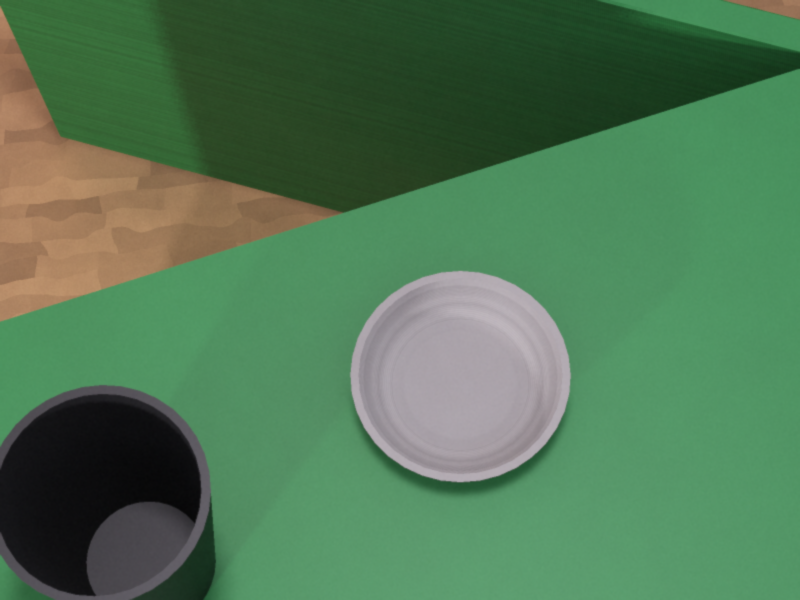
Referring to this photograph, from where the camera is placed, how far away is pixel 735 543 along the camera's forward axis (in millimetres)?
747

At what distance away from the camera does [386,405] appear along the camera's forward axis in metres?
0.760

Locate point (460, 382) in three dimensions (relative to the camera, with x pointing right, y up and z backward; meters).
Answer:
(0.023, -0.031, -0.765)

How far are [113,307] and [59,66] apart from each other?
31.4 cm

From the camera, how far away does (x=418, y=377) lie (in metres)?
0.766

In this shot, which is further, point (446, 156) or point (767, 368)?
point (446, 156)

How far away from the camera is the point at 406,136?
1014 millimetres

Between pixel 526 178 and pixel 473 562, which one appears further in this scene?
pixel 526 178

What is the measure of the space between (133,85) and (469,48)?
0.765 ft

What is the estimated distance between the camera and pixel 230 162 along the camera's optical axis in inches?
44.20

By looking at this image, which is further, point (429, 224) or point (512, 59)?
point (512, 59)

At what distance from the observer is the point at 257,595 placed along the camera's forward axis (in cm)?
74.5

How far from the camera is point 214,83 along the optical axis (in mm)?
1022

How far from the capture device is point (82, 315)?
0.782 m

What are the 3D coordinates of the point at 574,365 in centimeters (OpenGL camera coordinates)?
(6.7, -2.5, -77.1)

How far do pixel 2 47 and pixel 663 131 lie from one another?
520 mm

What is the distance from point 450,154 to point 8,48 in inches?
12.40
